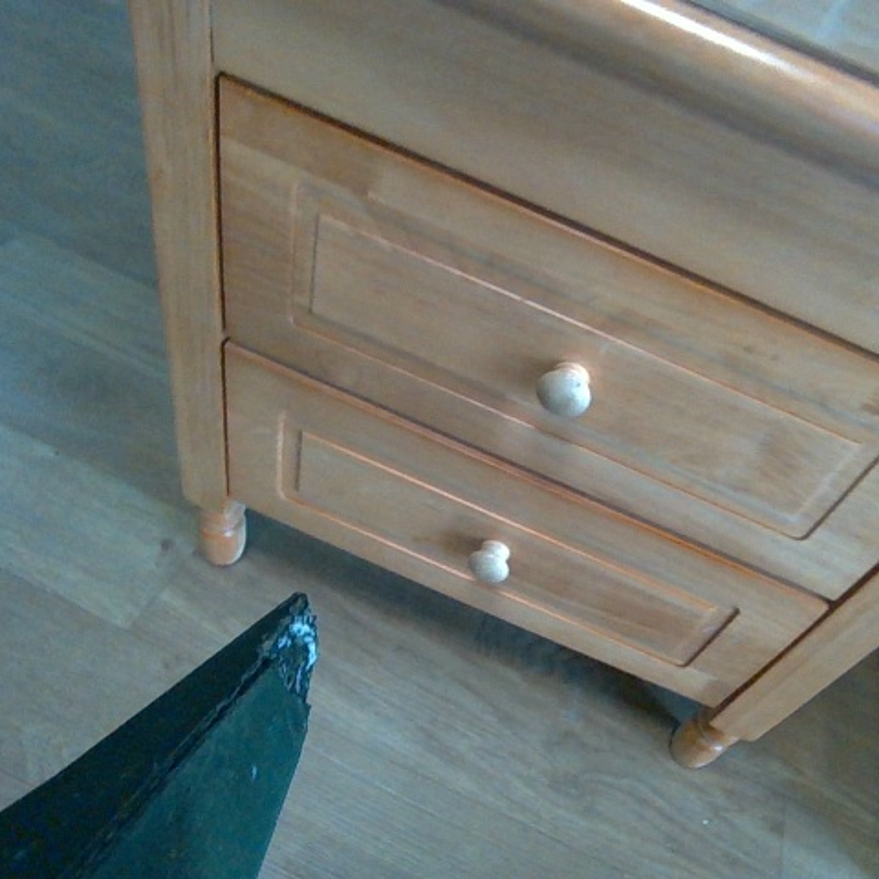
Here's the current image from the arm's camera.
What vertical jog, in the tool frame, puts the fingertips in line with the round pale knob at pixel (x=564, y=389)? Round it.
Shift 7 cm down.
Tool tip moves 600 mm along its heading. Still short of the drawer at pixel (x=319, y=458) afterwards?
No.
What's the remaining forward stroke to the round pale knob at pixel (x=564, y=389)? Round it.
That'd be 23 cm.
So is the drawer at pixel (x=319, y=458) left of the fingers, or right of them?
My answer: left.
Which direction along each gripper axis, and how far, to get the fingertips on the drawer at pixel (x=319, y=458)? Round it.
It's 15 cm left, 16 cm down and 31 cm forward.
